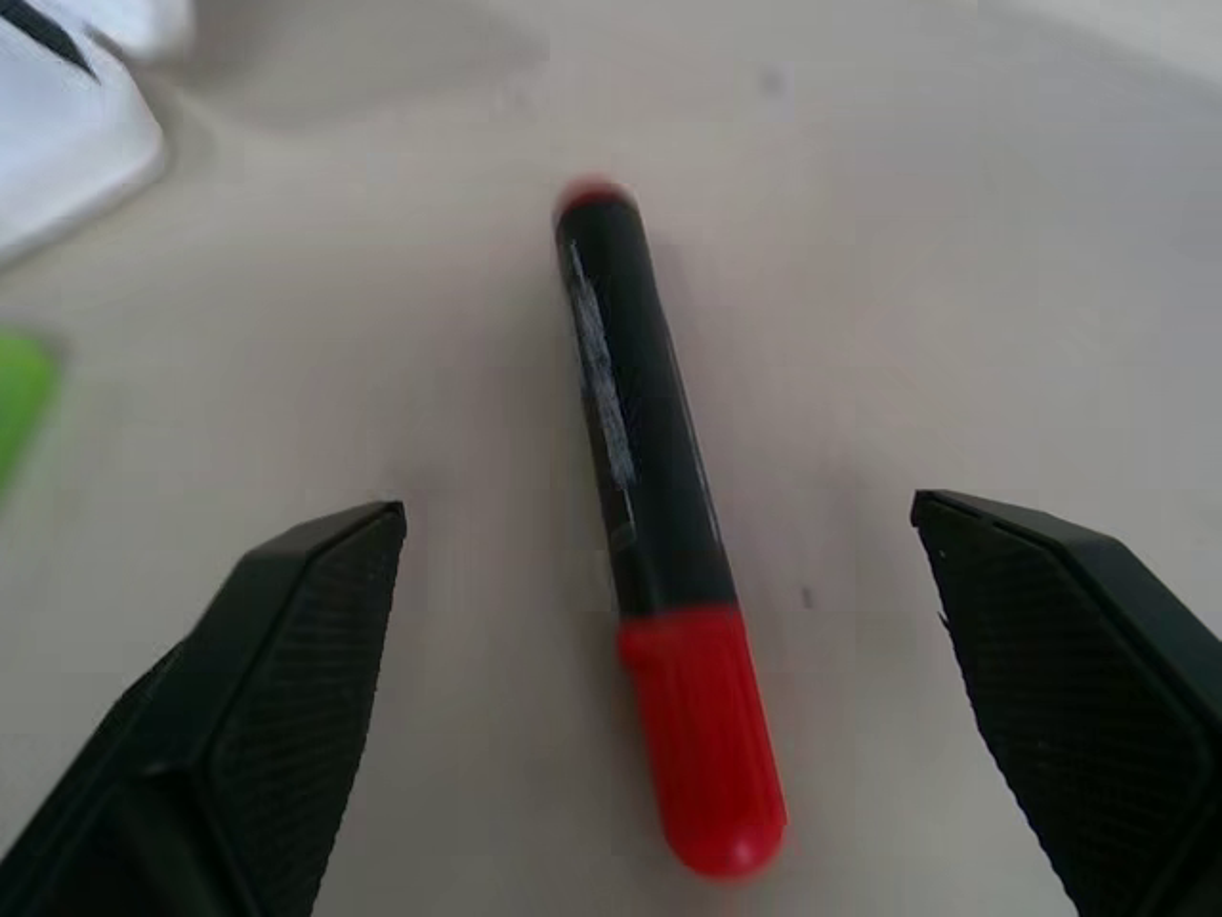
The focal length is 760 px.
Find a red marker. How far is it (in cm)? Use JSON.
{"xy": [684, 650], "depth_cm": 10.3}
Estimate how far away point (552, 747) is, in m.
0.11
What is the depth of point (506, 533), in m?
0.12
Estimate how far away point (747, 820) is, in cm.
9.4
